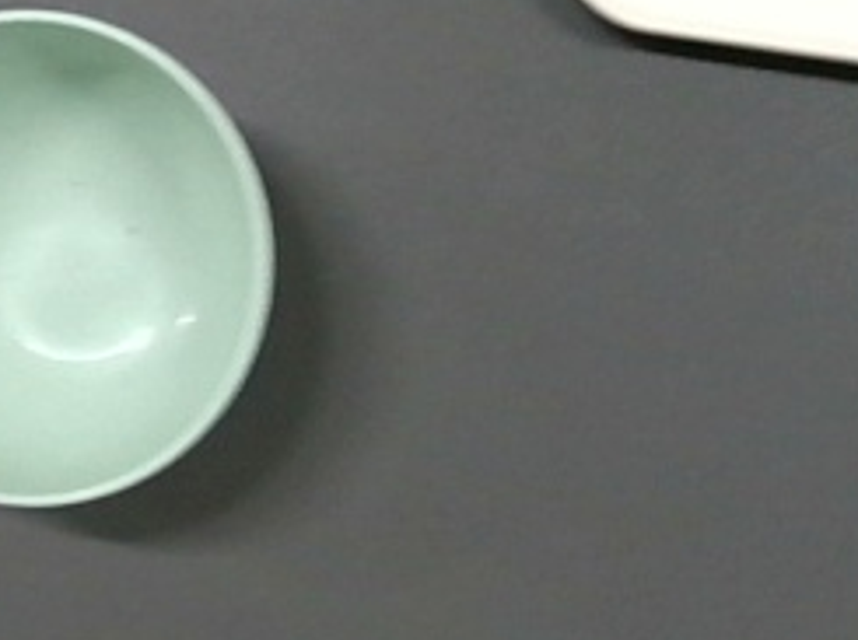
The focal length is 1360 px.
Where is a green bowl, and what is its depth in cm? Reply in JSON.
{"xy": [26, 208], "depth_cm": 41.6}
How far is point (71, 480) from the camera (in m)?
0.384
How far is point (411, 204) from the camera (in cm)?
41.2
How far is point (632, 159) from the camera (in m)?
0.405
